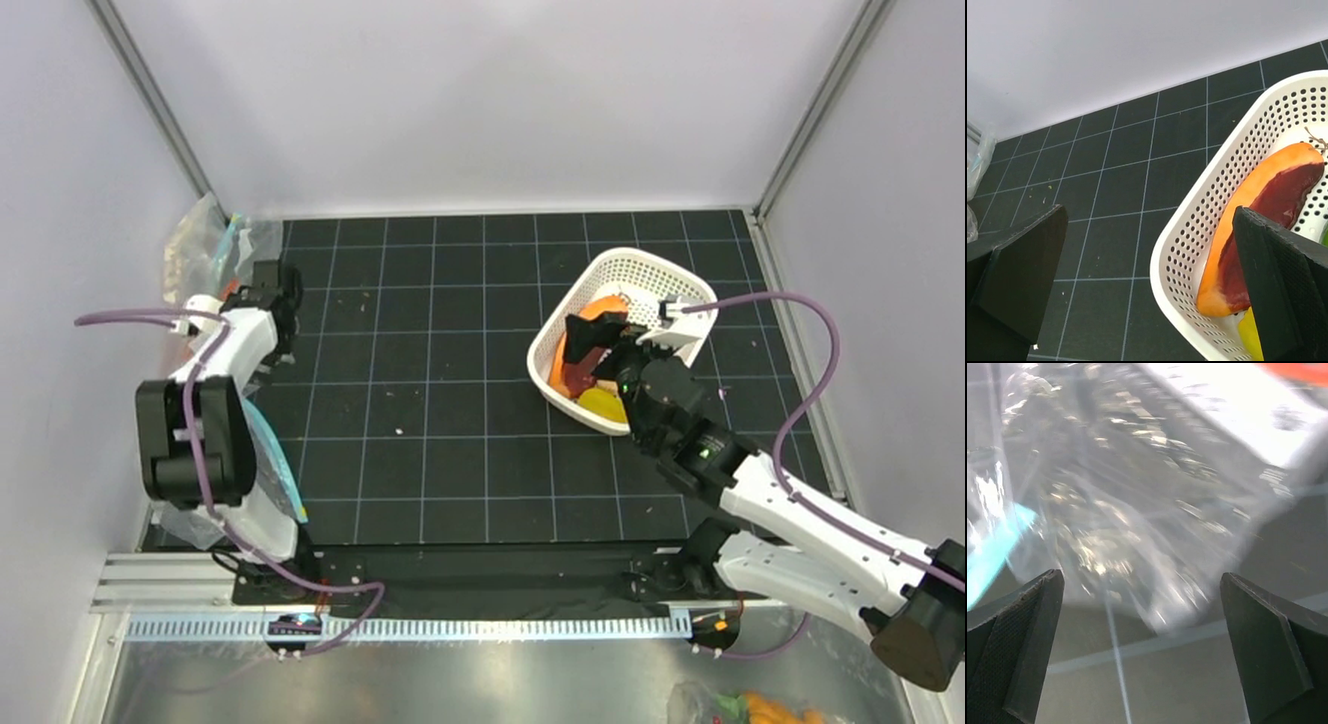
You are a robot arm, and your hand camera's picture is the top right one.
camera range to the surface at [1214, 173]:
36 centimeters
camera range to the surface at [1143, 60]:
61 centimeters
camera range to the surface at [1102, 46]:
60 centimeters
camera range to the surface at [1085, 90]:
69 centimeters
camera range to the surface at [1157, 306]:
38 centimeters
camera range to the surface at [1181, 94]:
61 centimeters
